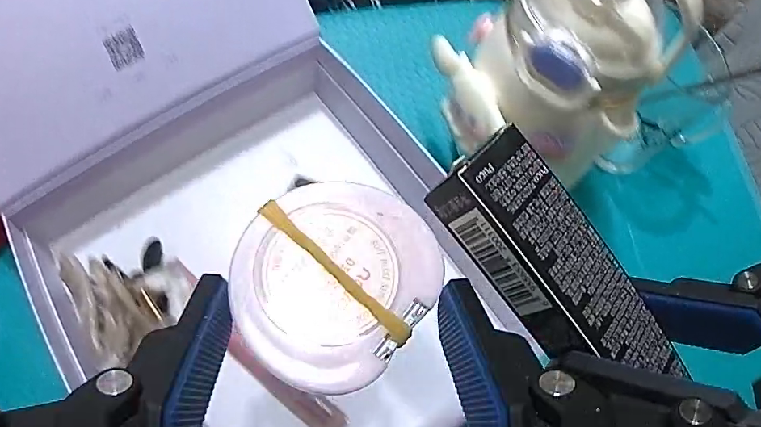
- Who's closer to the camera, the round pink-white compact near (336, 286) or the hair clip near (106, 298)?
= round pink-white compact
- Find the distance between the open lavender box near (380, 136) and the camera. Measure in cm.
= 29
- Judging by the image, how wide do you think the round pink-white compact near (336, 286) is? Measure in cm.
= 5
